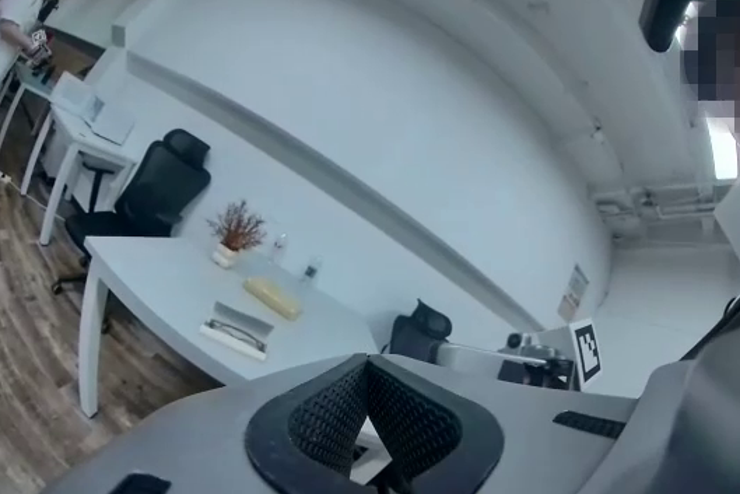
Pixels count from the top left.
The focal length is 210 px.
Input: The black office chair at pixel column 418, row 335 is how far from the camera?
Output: 124.6 cm
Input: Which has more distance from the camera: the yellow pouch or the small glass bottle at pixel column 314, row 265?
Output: the small glass bottle
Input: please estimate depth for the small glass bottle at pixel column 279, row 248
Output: 129.2 cm
